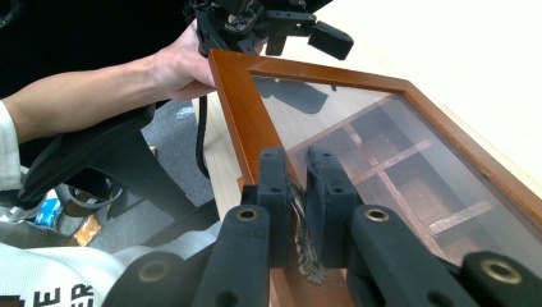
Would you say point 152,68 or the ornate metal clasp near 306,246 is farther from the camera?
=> Point 152,68
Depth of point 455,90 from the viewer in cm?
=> 31.0 cm
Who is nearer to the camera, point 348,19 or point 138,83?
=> Point 138,83
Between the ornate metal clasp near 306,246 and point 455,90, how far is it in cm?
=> 31.1 cm
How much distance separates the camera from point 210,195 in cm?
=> 133.9 cm
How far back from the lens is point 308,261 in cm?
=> 8.9 cm
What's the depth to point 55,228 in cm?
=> 169.4 cm
